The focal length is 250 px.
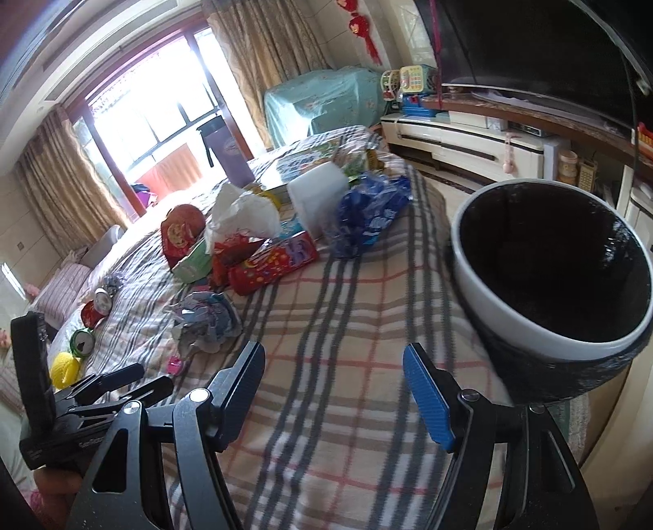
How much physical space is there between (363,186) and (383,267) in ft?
0.245

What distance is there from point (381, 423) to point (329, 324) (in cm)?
8.6

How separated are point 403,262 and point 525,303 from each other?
200 mm

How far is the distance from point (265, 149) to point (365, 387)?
2.614 m

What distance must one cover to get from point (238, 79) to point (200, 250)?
242.2cm

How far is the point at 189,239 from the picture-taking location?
1.246 ft

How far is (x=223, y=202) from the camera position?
235 mm

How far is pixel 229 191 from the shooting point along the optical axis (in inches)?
9.61

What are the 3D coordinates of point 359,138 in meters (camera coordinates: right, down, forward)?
(0.063, -0.327, 0.507)

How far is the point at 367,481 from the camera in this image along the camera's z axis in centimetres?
10.4

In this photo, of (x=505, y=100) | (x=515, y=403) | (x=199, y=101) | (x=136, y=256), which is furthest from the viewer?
(x=199, y=101)

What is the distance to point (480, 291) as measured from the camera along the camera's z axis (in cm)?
13.5

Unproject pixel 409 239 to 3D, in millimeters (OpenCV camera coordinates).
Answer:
(69, -36, 212)

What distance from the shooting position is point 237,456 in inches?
5.26

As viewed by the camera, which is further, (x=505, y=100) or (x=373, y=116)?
(x=373, y=116)

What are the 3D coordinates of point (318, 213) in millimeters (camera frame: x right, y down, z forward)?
(-12, -60, 218)

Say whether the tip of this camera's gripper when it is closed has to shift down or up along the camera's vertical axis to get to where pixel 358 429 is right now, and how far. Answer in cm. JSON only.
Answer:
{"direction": "down", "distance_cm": 5.1}

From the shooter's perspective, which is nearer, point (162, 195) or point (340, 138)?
point (340, 138)

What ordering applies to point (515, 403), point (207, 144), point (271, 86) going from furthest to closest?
1. point (271, 86)
2. point (207, 144)
3. point (515, 403)

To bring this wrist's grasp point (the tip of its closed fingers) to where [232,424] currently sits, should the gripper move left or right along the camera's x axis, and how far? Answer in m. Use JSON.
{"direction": "left", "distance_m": 0.034}

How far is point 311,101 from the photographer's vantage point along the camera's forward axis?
150.3 centimetres

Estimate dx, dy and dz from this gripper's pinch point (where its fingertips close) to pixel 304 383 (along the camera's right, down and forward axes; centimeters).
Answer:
(-2.0, 3.5, 3.6)

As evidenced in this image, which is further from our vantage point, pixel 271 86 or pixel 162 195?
pixel 162 195

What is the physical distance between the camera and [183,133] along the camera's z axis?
2.809m

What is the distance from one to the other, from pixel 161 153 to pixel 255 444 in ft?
13.761

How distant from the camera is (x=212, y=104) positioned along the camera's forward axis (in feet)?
9.013

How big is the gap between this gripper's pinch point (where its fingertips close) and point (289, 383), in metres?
0.063
